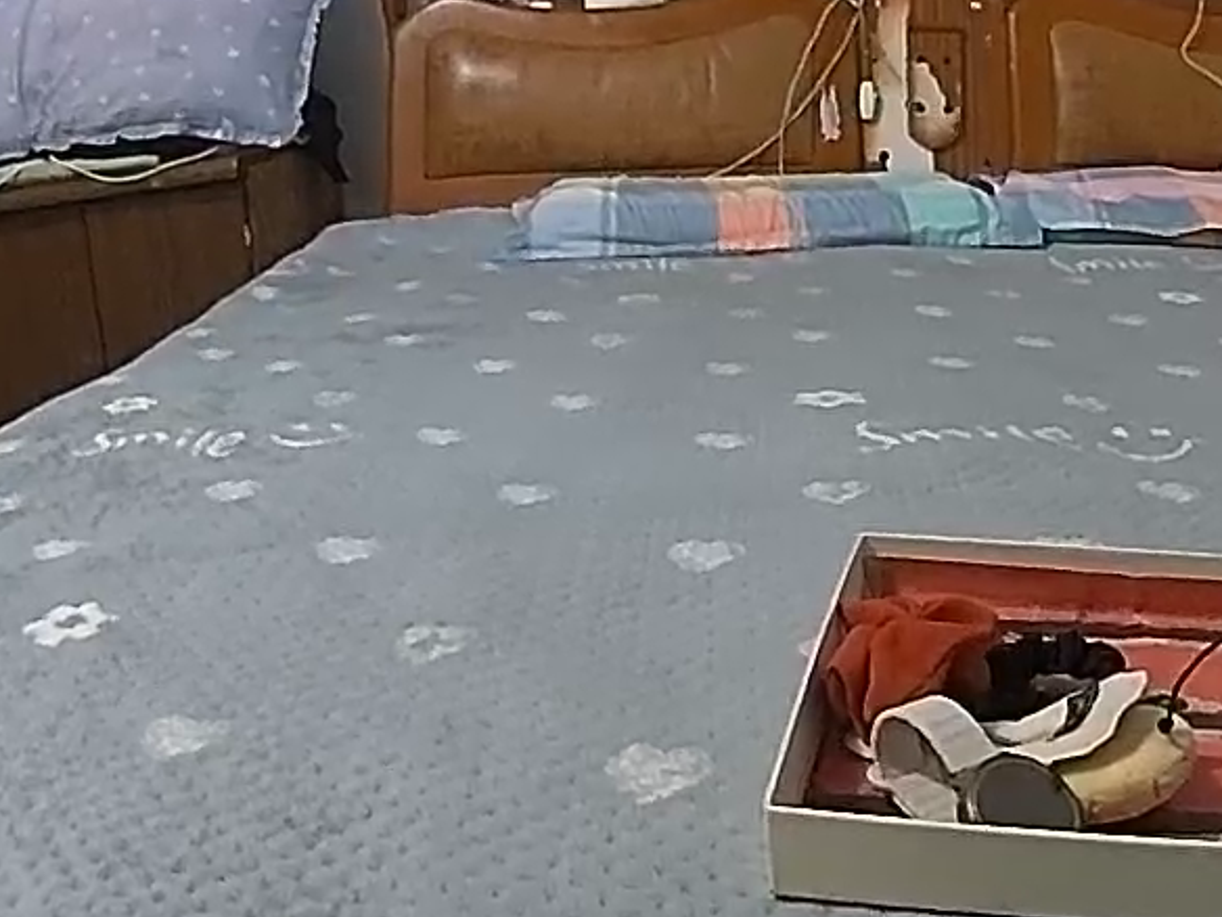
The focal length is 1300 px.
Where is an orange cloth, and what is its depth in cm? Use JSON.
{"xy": [896, 652], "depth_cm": 46.3}
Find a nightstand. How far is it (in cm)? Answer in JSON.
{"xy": [72, 273], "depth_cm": 179.3}
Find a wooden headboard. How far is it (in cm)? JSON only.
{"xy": [850, 9], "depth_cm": 194.3}
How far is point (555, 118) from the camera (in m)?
1.941
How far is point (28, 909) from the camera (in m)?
0.377
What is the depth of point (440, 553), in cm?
68.7
